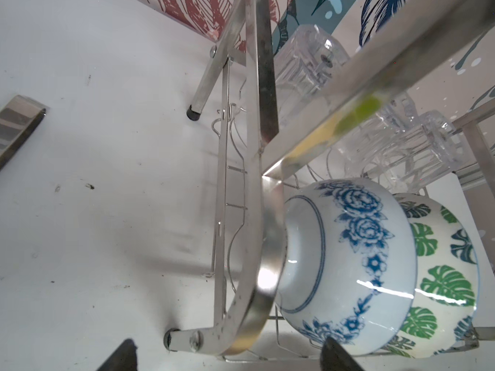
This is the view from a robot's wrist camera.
(1) Does the straight-line distance between the gripper's fingertips and the blue-white patterned bowl @ (344,297) exceed 18 cm? Yes or no?
Solution: No
(2) camera-relative depth of the blue-white patterned bowl @ (344,297) versus the dish rack @ (434,24): farther or closer?
Solution: Farther
(3) Which way do you shift the gripper sideways to widen the gap between it and the dish rack @ (434,24)?
Solution: Left
(4) Should the gripper go up or down in the frame to retreat from the dish rack @ (434,24)?
Solution: Down
